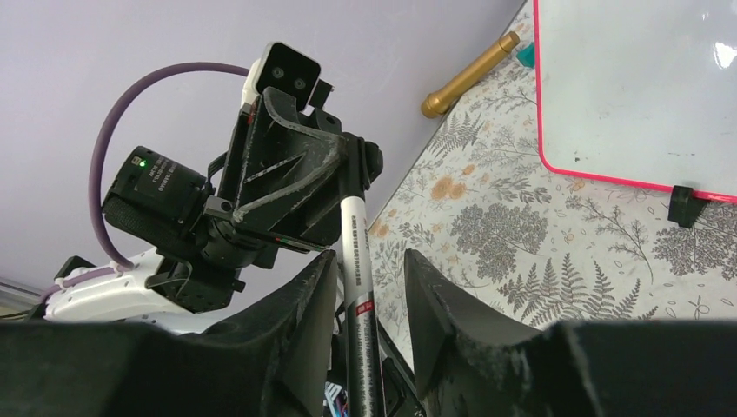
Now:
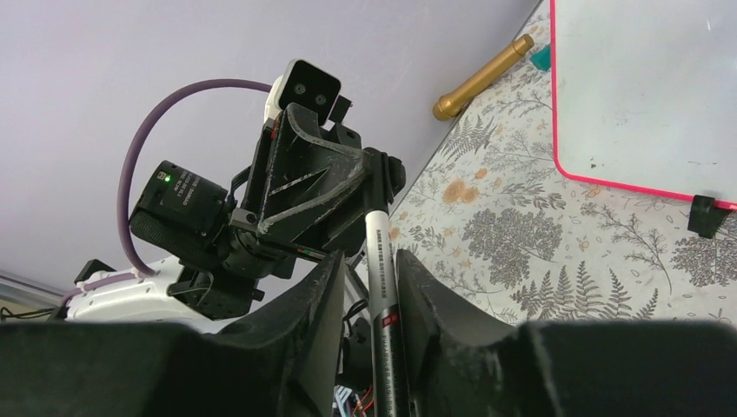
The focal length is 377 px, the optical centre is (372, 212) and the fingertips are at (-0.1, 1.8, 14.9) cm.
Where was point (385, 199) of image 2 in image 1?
[361, 185]
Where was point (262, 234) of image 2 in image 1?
[237, 222]
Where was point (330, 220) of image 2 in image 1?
[307, 207]
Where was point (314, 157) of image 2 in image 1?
[291, 143]
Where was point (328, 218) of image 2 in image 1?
[304, 206]
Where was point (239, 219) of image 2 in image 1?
[213, 207]
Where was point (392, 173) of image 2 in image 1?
[368, 158]
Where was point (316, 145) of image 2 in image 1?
[293, 130]
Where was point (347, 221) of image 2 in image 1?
[324, 208]
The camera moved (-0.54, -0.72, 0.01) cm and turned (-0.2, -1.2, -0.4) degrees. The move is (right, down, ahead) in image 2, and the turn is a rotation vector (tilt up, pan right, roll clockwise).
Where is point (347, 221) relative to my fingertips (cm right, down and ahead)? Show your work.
Same point in image 1: (324, 208)
Lens distortion: small, but the shift is too small to rely on once the turn is undone
Estimated depth ≈ 20.1 cm
Right of the camera = (x − centre x) × depth ÷ focal length = (347 − 372) × 20.1 ÷ 377 = -1.3 cm
Down from the camera = (y − centre y) × depth ÷ focal length = (221 − 212) × 20.1 ÷ 377 = 0.5 cm
Offset = (right, down, depth) − fingertips = (-1.3, 0.5, 20.1) − (-0.1, 1.8, 14.9) = (-1.2, -1.3, 5.2) cm
If I closed now, would that point be between the fingertips? no
